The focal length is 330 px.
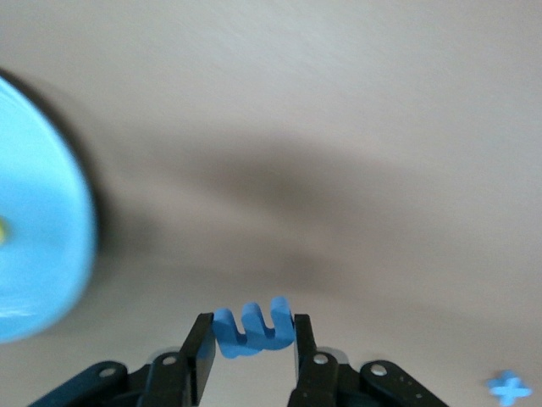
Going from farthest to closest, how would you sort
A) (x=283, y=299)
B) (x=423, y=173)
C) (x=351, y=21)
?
(x=423, y=173), (x=351, y=21), (x=283, y=299)

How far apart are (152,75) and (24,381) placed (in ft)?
0.904

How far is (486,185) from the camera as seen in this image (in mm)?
215

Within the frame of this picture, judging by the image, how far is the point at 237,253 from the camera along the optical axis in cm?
23.4

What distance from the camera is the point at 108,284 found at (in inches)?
9.57

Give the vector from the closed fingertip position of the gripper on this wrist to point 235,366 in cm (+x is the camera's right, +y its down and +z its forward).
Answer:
(-2.1, 6.7, 10.1)

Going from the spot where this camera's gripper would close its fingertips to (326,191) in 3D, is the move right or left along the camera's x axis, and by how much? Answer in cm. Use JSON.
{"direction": "right", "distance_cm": 4.5}

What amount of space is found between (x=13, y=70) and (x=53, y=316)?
0.160 meters

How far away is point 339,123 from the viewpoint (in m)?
0.205

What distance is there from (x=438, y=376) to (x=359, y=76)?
241mm

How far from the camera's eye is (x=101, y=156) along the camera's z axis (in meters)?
0.214

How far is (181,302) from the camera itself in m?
0.247

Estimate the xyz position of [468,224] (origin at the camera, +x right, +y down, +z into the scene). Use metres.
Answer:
(0.134, 0.012, 0.224)

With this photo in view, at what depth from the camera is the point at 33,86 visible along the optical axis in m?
0.201

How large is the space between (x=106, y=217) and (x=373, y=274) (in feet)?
0.633

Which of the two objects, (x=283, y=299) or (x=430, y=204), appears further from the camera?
(x=430, y=204)

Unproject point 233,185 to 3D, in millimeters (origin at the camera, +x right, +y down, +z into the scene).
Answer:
(-27, -15, 219)

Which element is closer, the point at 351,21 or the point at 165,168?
the point at 351,21

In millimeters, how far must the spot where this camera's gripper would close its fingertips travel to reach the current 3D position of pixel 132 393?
69

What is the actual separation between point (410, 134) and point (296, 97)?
0.247 ft

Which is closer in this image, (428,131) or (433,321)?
(428,131)

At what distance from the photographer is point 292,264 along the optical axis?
0.236 metres

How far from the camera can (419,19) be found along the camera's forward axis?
0.186 metres

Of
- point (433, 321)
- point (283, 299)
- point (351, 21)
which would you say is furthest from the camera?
point (433, 321)

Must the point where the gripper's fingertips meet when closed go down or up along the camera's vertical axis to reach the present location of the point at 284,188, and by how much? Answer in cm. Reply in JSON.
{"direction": "up", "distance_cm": 7.5}

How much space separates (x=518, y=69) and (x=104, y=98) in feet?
0.825

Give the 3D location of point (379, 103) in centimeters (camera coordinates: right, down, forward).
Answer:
(6.5, -6.4, 20.1)
